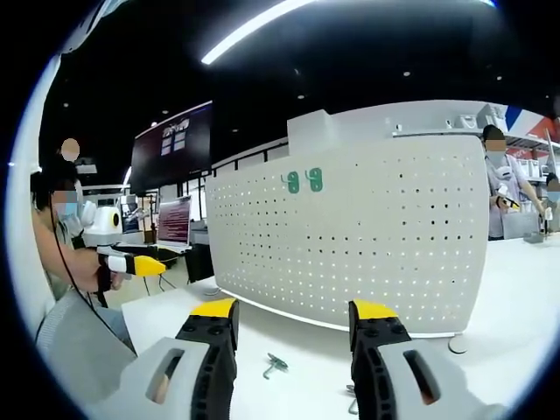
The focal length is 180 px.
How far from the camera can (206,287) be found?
0.59 metres

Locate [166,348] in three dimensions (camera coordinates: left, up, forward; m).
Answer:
(0.047, -0.050, 0.044)

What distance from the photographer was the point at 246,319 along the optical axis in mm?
398

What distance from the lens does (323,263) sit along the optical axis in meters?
0.35

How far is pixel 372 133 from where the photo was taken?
2414 millimetres

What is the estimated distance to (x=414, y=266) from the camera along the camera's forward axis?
25.4 cm

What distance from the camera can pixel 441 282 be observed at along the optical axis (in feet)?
0.74

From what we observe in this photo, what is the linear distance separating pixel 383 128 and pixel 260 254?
8.996 feet

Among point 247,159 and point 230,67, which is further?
point 247,159

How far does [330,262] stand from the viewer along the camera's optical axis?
0.34 m

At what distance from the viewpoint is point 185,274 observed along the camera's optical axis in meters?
2.52

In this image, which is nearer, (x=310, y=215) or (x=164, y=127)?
(x=310, y=215)

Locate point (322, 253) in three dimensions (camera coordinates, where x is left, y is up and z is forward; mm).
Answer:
(-61, -73, 349)

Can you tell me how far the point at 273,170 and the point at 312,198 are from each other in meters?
0.11

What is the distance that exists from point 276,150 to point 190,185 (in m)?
3.23

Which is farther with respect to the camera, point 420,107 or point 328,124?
point 328,124

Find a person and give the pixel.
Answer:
(500,184)

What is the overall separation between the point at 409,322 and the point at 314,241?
0.838ft
